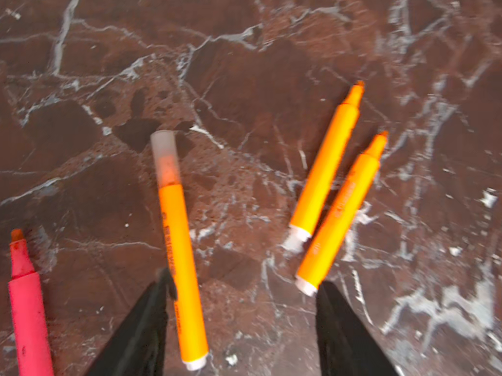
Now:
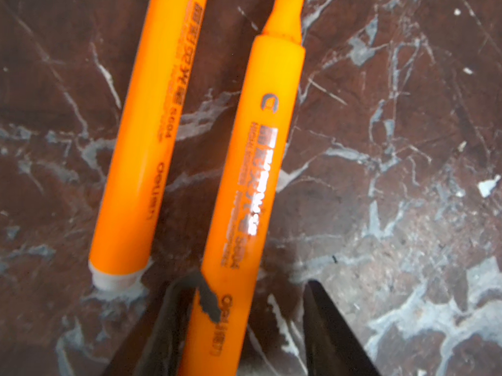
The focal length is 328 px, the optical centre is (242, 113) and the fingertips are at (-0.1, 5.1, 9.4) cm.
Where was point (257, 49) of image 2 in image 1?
[361, 158]
